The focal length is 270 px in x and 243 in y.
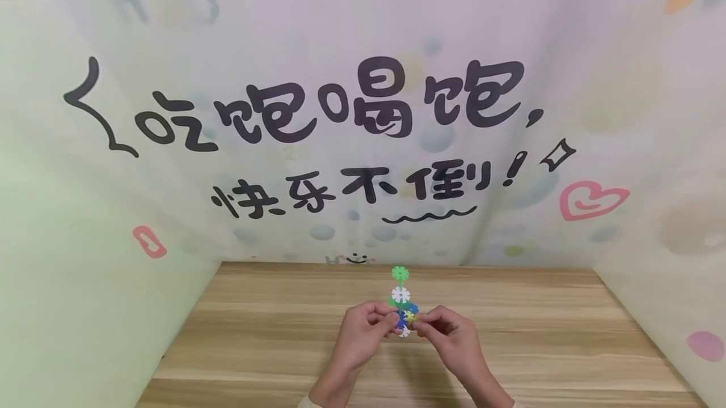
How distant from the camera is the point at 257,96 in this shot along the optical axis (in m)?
0.407

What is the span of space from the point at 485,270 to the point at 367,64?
2.016 ft

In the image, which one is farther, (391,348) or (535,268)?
(535,268)

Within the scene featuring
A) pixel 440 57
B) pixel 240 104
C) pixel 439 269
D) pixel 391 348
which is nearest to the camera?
pixel 440 57

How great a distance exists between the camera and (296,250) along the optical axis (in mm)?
696

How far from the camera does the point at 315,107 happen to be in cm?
43.3

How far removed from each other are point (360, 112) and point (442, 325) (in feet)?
1.360

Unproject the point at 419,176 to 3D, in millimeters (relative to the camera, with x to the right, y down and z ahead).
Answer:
(105, -57, 514)

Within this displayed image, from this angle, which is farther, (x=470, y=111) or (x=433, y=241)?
(x=433, y=241)

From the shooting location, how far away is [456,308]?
64.0 cm

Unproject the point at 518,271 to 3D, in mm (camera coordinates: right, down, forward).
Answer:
(406, 198, 714)

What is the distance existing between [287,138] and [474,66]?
0.309 metres

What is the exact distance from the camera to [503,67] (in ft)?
1.235

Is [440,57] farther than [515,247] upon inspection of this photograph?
No

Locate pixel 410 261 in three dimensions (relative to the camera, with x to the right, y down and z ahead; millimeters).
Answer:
(124, 171, 730)

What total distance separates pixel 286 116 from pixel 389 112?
16.5cm

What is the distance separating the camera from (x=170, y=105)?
0.416 metres

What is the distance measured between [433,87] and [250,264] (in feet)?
2.177

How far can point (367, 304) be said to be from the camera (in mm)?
459

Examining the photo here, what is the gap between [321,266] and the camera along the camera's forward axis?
0.744 m

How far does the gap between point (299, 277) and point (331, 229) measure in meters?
0.193

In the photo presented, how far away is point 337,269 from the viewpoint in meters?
0.738

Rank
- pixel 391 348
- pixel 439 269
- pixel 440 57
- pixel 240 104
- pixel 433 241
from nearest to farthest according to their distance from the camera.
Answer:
pixel 440 57
pixel 240 104
pixel 391 348
pixel 433 241
pixel 439 269
